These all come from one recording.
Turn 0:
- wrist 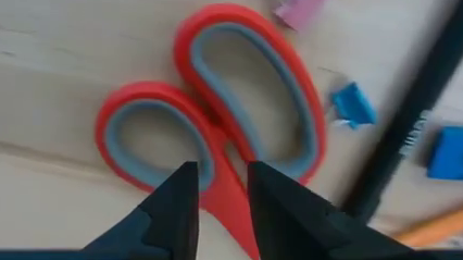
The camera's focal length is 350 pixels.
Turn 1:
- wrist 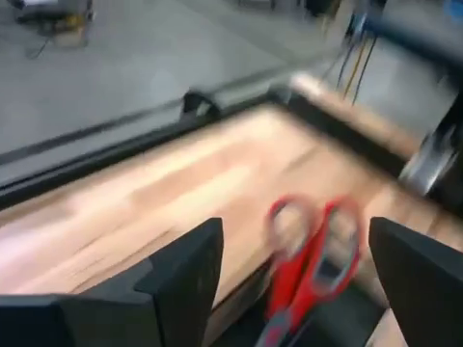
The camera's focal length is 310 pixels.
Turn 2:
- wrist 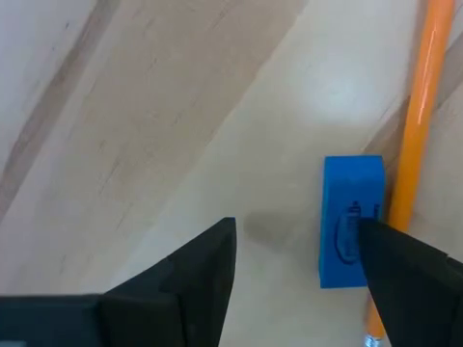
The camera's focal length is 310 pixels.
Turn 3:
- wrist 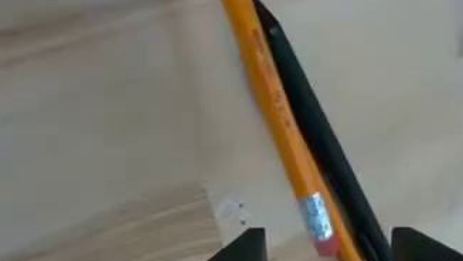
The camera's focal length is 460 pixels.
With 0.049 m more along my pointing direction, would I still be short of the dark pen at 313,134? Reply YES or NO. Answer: YES
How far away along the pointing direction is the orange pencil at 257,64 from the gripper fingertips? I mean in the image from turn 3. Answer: ~0.056 m
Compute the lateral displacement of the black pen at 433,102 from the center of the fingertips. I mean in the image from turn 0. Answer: 0.076 m to the right
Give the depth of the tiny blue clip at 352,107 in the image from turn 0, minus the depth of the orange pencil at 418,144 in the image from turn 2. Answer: 0.029 m
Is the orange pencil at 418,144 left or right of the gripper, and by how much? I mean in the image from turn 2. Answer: 0.038 m to the right
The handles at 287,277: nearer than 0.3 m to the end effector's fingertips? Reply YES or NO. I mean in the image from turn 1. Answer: YES
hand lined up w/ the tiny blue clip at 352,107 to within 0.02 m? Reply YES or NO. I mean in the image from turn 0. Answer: NO
